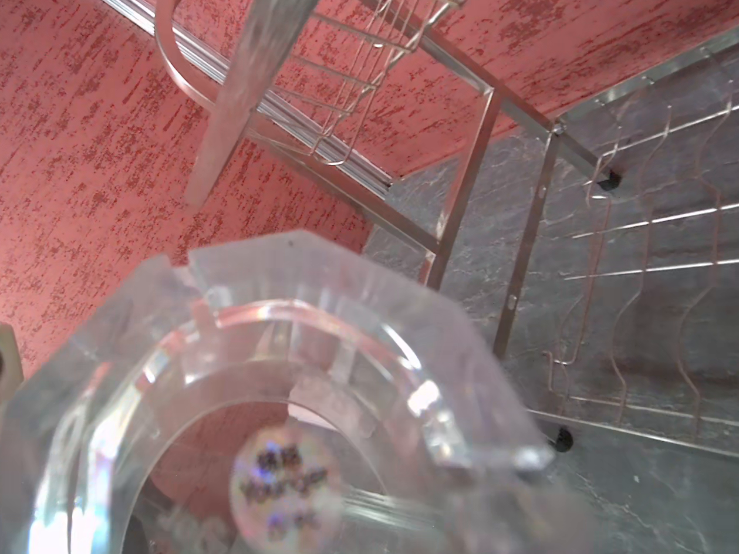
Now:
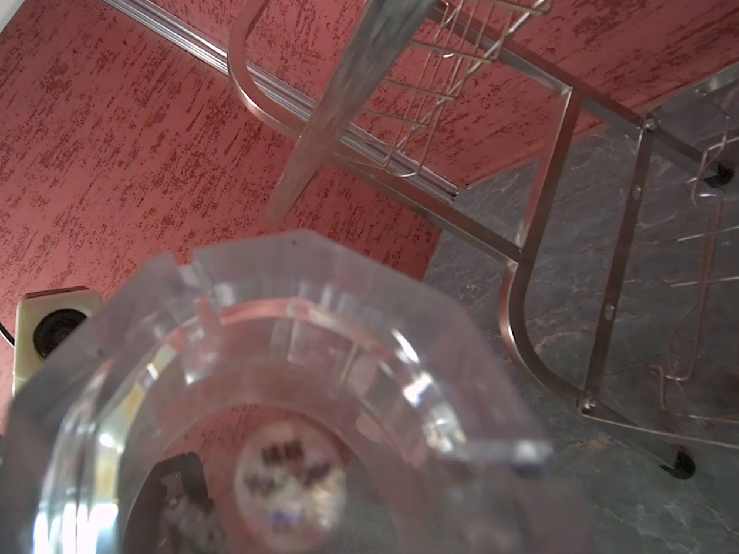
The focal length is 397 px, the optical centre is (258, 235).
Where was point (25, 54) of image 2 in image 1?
out of view
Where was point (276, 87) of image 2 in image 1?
[220, 65]
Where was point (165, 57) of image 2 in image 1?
[101, 21]
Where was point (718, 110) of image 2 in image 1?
[613, 120]
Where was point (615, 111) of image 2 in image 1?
[530, 114]
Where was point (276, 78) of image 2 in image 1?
[220, 55]
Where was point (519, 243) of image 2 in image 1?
[438, 235]
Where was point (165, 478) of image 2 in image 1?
moved
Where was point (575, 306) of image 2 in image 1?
[486, 295]
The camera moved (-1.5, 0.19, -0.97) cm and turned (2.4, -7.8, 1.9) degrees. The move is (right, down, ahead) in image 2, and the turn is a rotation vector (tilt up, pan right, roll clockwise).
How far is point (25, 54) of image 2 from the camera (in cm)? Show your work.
Match in image 1: out of view, so can't triangulate
Estimated depth ≈ 78.1 cm
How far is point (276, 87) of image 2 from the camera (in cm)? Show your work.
Match in image 1: (220, 65)
Lens distortion: small, but non-square pixels can throw off triangulation
Estimated depth ≈ 81.1 cm
